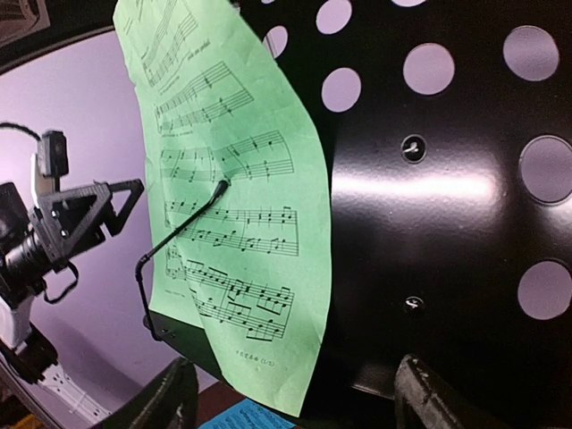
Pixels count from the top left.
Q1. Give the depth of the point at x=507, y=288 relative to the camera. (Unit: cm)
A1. About 9 centimeters

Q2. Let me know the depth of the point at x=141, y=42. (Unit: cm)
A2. About 19 centimeters

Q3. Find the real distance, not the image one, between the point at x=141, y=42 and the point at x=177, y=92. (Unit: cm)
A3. About 6 centimeters

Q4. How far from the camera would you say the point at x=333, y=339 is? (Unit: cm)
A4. About 14 centimeters

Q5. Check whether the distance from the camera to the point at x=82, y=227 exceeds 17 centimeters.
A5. Yes

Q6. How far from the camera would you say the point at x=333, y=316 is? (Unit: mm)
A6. About 144 millimeters

